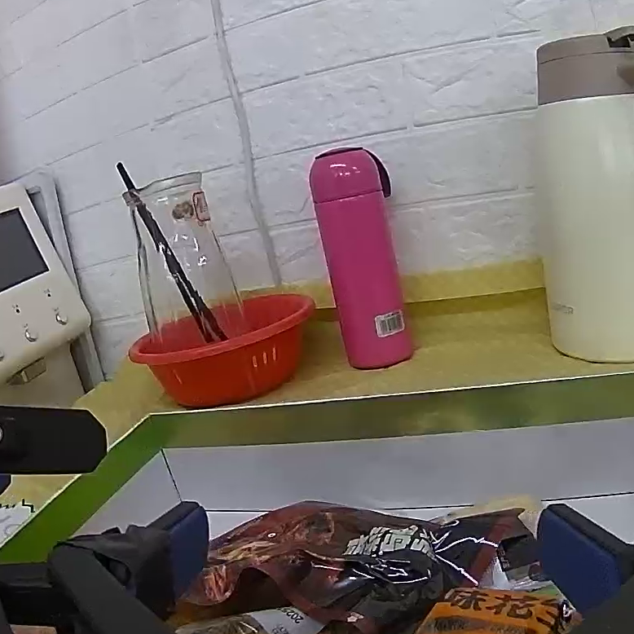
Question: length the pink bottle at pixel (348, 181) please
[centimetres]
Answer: Approx. 20.1 centimeters

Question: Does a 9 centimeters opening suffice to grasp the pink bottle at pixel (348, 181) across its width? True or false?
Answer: True

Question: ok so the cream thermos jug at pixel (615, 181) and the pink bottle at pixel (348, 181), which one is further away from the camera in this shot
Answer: The pink bottle

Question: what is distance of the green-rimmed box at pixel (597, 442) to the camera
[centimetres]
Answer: Approx. 28.1 centimeters

